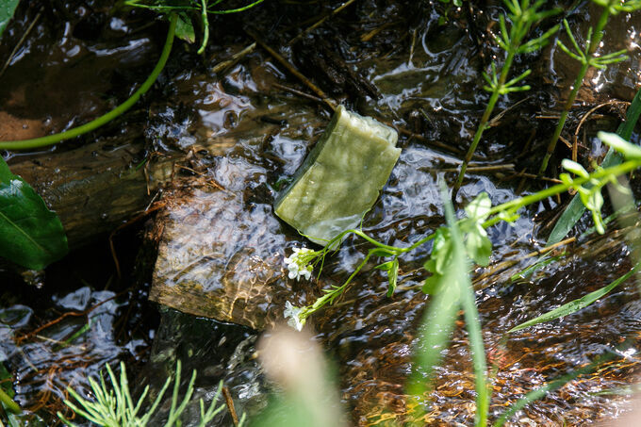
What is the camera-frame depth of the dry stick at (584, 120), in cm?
130.2
